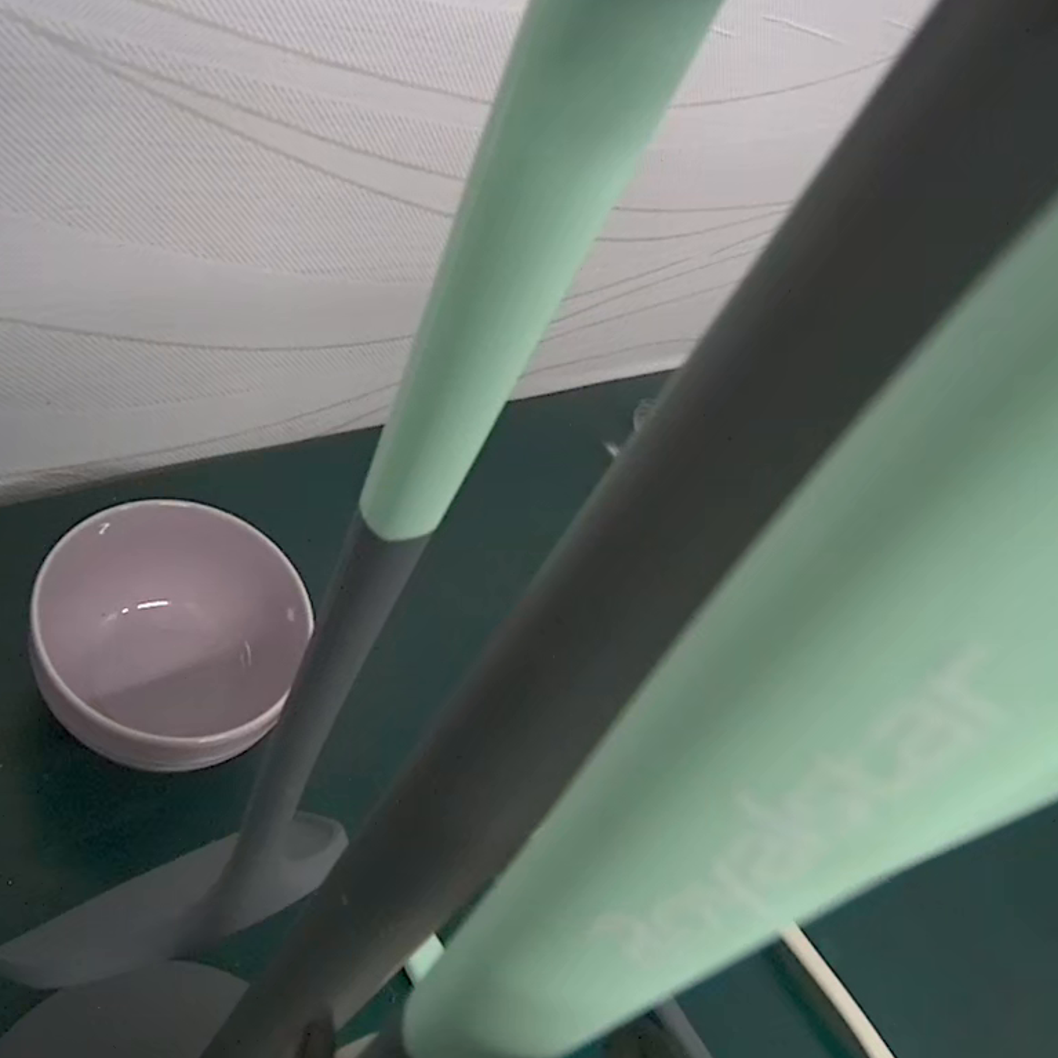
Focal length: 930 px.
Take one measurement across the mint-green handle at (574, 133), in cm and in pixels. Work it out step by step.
Real size: about 1.6 cm
Edge pixels: (495, 99), (638, 161)
Apparent size = sqrt((638 - 495)^2 + (161 - 99)^2) = 156 px
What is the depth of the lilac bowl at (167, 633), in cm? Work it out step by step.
Real size: about 11.4 cm
Edge pixels: (116, 760), (209, 508)
Apparent size = sqrt((209 - 116)^2 + (760 - 508)^2) = 269 px
Distance from the camera = focal length * real size / apparent size = 930 * 11.4 / 269 = 39.4 cm
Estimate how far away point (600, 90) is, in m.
0.092
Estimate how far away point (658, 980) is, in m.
0.081
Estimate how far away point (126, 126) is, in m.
0.363
